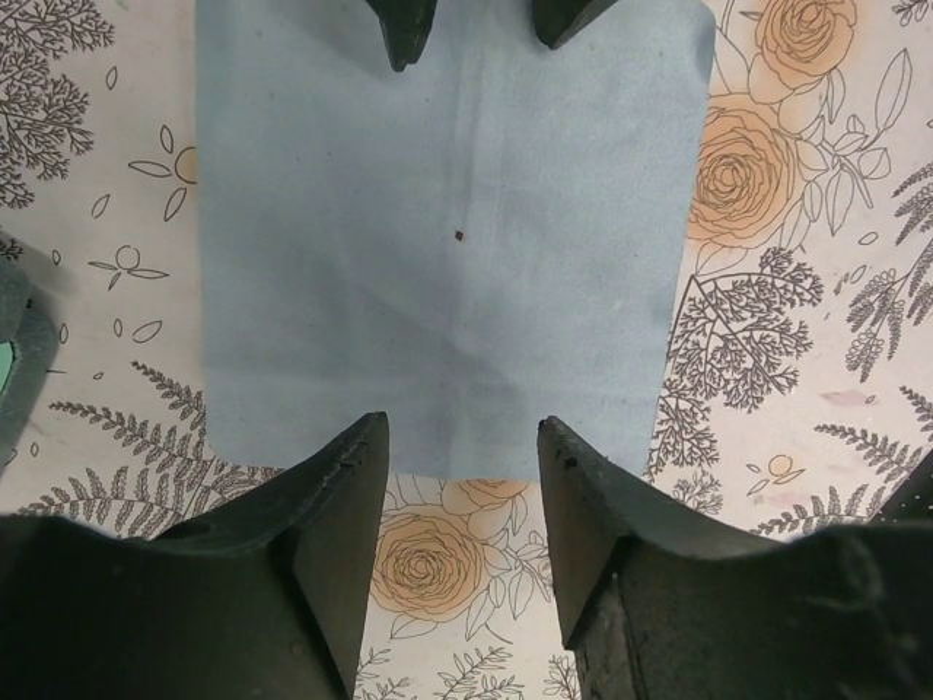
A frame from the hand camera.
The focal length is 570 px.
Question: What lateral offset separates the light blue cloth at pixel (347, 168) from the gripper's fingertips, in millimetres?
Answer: Left 31 mm.

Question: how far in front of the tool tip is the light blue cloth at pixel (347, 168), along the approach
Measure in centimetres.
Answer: 5.6 cm.

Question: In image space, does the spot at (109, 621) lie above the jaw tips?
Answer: No.

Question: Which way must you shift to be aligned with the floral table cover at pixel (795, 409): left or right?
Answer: Right.

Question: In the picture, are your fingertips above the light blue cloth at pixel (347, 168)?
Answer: No.

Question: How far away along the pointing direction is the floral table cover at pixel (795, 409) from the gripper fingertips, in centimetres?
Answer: 1.9 cm.

